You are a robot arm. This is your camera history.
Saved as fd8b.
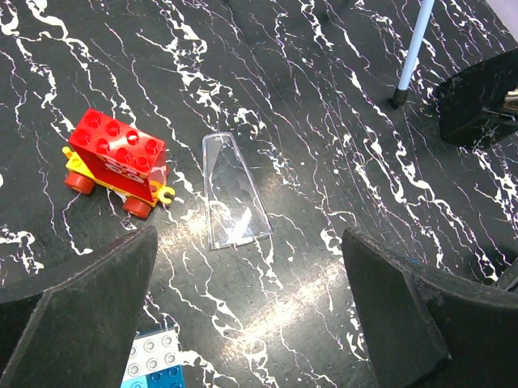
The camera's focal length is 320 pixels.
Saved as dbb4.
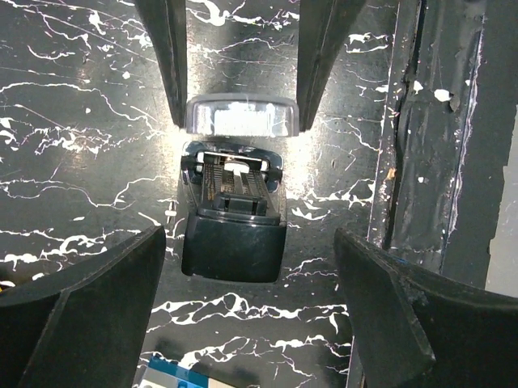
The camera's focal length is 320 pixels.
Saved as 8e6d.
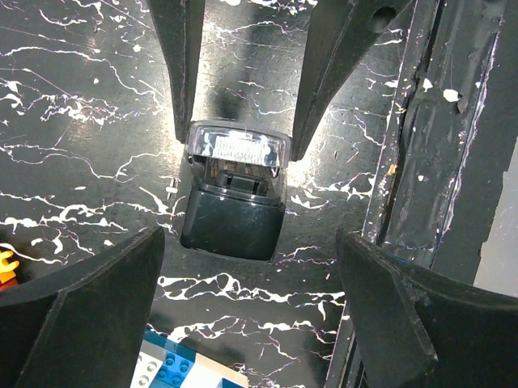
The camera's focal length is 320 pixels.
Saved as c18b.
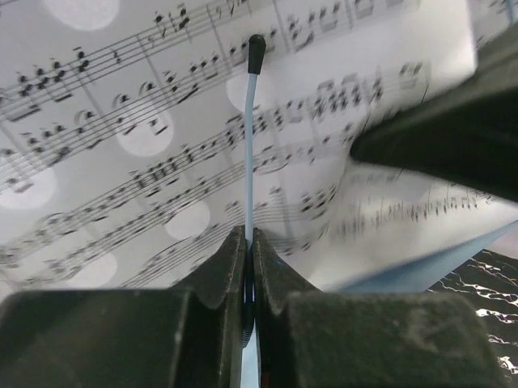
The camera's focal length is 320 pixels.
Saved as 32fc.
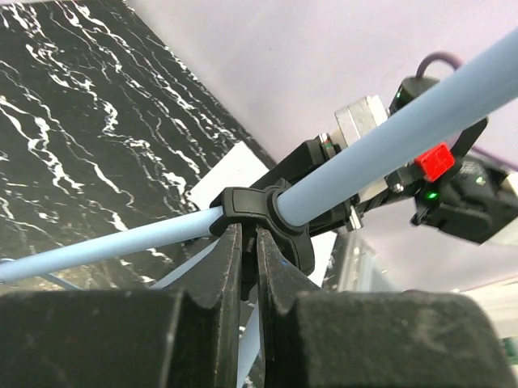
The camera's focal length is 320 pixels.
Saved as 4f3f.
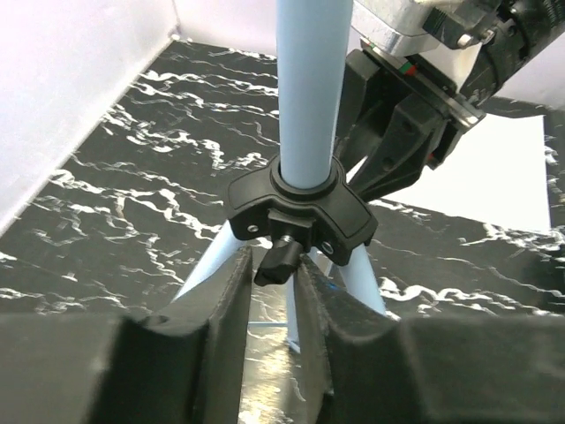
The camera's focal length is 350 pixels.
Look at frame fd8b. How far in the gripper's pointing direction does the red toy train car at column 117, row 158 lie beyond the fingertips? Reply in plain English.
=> I'd say 9.2 centimeters.
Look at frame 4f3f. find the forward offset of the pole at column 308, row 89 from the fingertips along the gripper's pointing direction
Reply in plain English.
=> It's 0.8 centimeters.
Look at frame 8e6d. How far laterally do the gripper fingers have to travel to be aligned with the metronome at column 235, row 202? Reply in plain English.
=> Just about 0.5 centimeters to the left.
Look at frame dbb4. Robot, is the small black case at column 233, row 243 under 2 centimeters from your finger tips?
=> no
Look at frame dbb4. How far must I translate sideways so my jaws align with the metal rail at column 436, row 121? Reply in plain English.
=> Just about 19.6 centimeters to the right.
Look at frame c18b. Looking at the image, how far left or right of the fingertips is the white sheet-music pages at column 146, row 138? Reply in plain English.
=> For the white sheet-music pages at column 146, row 138: 3.5 centimeters to the left.
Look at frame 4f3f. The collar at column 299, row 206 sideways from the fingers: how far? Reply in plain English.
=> It comes to 1.1 centimeters to the right.
